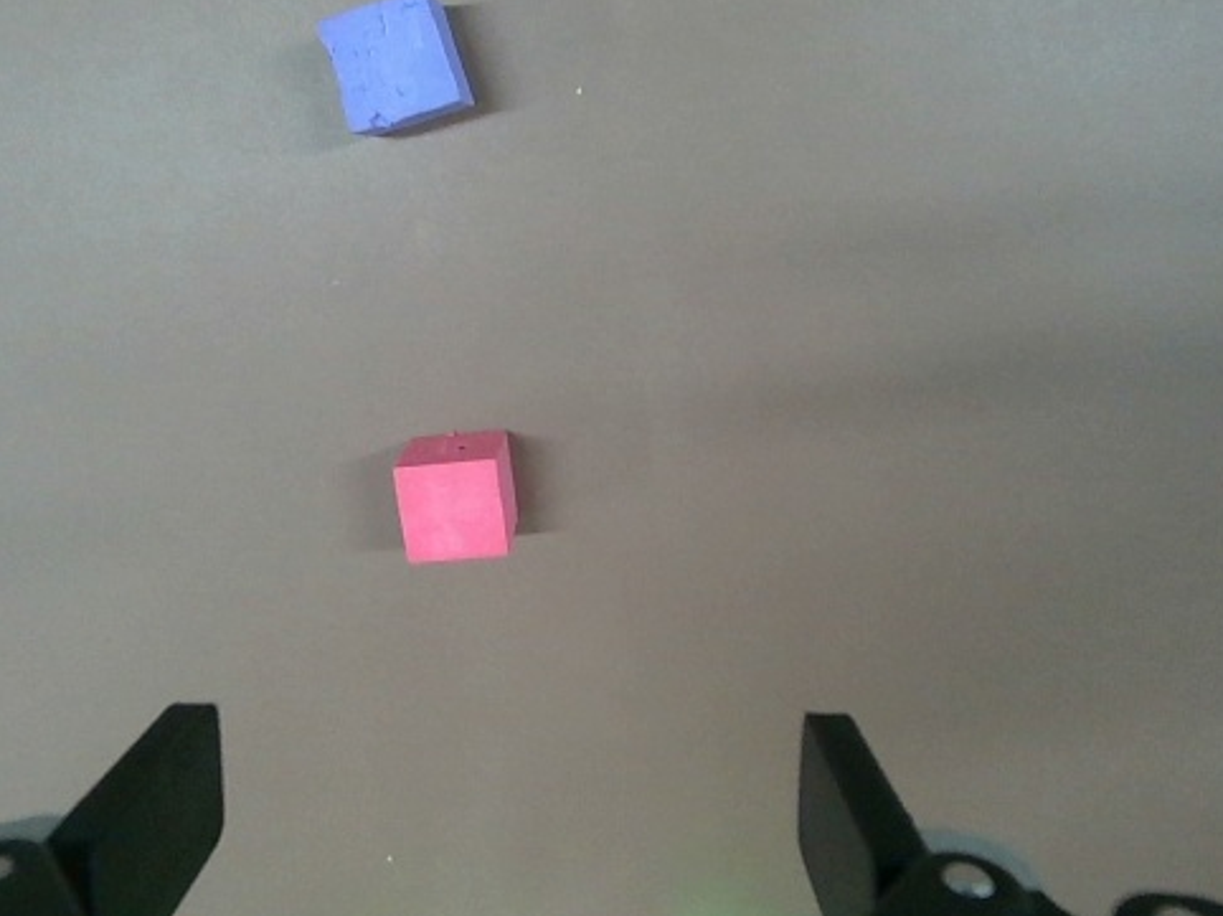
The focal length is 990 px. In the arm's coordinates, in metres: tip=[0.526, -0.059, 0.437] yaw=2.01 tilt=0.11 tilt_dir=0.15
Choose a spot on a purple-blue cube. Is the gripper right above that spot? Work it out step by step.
Purple-blue cube: pixel (394, 59)
Going straight down, the gripper lands at: (580, 356)
Offset right in the picture ≈ -0.092 m
Offset up in the picture ≈ 0.167 m
Picture right, in the arm's axes = (cos(yaw), sin(yaw)) = (cos(2.01), sin(2.01)) = (-0.425, 0.905)
Picture up, in the arm's axes = (-sin(yaw), cos(yaw)) = (-0.905, -0.425)
Move = offset right × picture right + offset up × picture up = -0.092 × (-0.425, 0.905) + 0.167 × (-0.905, -0.425) = (-0.112, -0.154) m
Goal = tip + move = (0.526, -0.059) + (-0.112, -0.154) = (0.414, -0.213) m
Length of the move = √((-0.112)² + (-0.154)²) = 0.190 m
Lined up (within 0.02 m)? 0.190 ≥ 0.02, so no
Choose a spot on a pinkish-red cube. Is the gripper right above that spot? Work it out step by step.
Pinkish-red cube: pixel (457, 501)
Going straight down, the gripper lands at: (580, 356)
Offset right in the picture ≈ -0.070 m
Offset up in the picture ≈ -0.073 m
Picture right, in the arm's axes = (cos(yaw), sin(yaw)) = (cos(2.01), sin(2.01)) = (-0.425, 0.905)
Picture up, in the arm's axes = (-sin(yaw), cos(yaw)) = (-0.905, -0.425)
Move = offset right × picture right + offset up × picture up = -0.070 × (-0.425, 0.905) + (-0.073) × (-0.905, -0.425) = (0.096, -0.032) m
Goal = tip + move = (0.526, -0.059) + (0.096, -0.032) = (0.622, -0.091) m
Length of the move = √(0.096² + (-0.032)²) = 0.101 m
Lined up (within 0.02 m)? 0.101 ≥ 0.02, so no
